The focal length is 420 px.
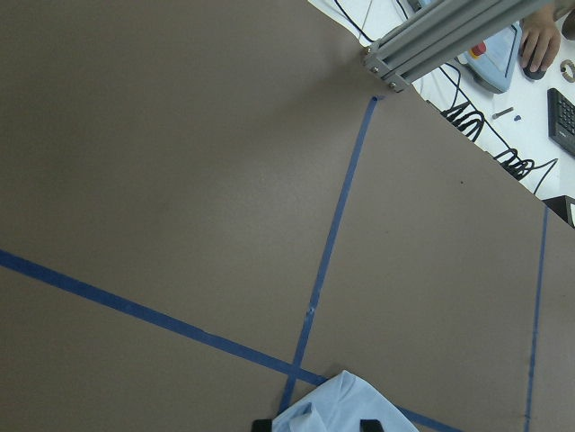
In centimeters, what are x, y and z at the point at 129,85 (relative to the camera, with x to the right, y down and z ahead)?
(-13.8, -11.5, 36.4)

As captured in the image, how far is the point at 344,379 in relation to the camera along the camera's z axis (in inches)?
16.67

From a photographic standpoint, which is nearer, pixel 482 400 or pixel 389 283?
pixel 389 283

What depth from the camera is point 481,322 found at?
563mm

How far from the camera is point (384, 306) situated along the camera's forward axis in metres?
0.475

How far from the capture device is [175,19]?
400 mm

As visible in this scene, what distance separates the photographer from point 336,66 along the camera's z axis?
1.658ft

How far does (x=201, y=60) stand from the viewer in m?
0.407

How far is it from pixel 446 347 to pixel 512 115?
623 millimetres

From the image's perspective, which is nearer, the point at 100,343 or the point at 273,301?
the point at 100,343

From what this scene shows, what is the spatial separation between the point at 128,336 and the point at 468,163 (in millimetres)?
518

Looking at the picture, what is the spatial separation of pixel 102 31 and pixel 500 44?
0.837m

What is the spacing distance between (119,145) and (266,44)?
20.2 centimetres

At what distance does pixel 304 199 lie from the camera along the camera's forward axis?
0.442 meters

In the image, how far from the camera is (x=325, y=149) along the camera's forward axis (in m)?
0.471

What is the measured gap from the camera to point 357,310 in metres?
0.453

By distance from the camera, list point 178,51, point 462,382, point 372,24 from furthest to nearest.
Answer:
point 372,24, point 462,382, point 178,51

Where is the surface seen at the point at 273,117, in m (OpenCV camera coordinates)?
(-0.015, -0.106, 0.441)

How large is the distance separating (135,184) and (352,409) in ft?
0.993

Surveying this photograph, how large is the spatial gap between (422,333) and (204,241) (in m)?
0.290

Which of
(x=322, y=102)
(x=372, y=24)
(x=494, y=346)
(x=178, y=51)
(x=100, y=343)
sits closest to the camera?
(x=100, y=343)

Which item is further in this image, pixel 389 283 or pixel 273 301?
pixel 389 283

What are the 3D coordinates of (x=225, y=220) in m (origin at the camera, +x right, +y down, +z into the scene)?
(-0.058, 0.001, 0.388)
